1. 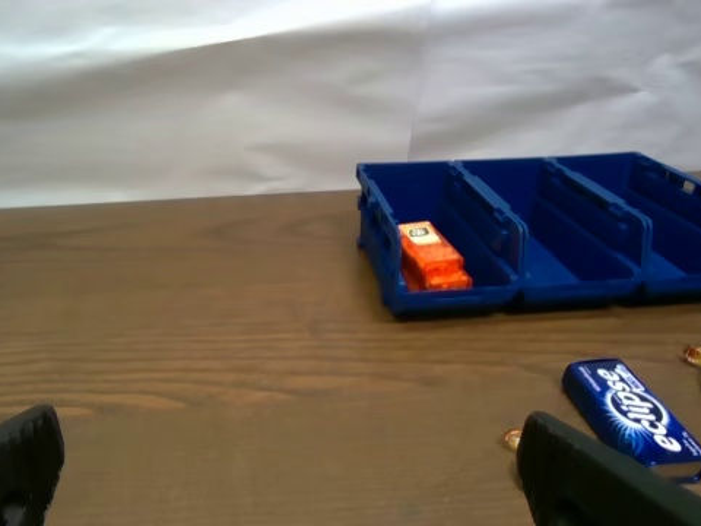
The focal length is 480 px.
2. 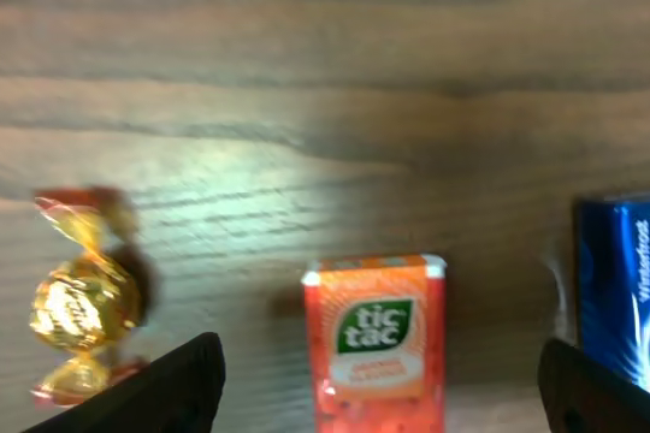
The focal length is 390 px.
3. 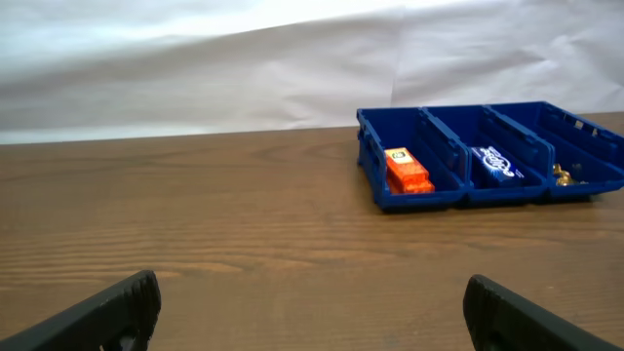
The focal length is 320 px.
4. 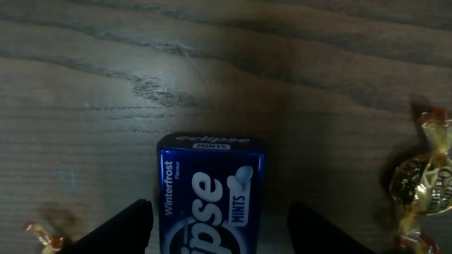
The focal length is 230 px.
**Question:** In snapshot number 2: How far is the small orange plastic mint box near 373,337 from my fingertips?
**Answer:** about 1.0 cm

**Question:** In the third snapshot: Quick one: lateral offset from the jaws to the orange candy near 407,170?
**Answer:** right 10.9 cm

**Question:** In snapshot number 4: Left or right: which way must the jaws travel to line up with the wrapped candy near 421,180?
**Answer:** right

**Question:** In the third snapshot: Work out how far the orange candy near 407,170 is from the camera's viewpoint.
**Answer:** about 39.8 cm

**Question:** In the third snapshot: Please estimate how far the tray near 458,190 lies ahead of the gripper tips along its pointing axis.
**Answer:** about 26.0 cm

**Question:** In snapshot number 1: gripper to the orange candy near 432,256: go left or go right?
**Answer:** right

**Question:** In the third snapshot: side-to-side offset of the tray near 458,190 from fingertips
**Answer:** right 16.2 cm

